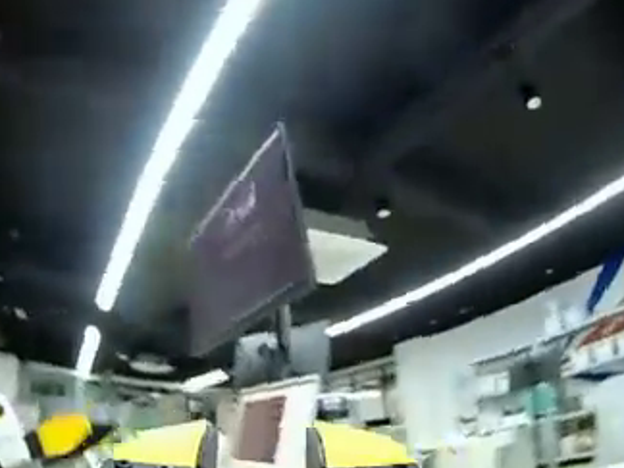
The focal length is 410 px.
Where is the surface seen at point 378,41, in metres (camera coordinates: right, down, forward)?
(0.424, -1.152, 2.235)

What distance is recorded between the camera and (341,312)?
5197 millimetres

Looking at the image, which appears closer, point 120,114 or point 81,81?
point 81,81

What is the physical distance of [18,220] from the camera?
317.0cm

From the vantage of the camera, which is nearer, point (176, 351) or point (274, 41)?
point (274, 41)

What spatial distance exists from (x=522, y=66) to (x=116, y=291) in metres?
4.686

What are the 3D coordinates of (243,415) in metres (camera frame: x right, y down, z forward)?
(-0.163, 0.455, 0.939)

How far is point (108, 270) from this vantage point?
3.791 metres

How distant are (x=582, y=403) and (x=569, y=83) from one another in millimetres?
3884

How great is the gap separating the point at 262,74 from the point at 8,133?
6.453 feet

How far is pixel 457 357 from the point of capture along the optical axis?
5446mm

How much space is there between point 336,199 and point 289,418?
108.65 inches

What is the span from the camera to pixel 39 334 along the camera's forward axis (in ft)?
16.495

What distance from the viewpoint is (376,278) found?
466.5 centimetres

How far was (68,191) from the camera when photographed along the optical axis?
9.797 feet

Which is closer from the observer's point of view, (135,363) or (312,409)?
(312,409)

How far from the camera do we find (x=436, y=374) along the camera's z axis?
5398 mm

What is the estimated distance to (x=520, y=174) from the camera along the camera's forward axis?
334.6 centimetres

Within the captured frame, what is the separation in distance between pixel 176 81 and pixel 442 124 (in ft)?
5.982

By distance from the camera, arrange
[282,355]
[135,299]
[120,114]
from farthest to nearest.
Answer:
[135,299]
[120,114]
[282,355]

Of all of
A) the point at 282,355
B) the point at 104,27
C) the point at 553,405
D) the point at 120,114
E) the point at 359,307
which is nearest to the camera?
the point at 282,355

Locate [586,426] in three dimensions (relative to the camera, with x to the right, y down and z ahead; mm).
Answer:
(3536, 2344, 3818)

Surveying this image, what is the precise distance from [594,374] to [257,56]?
5.232m
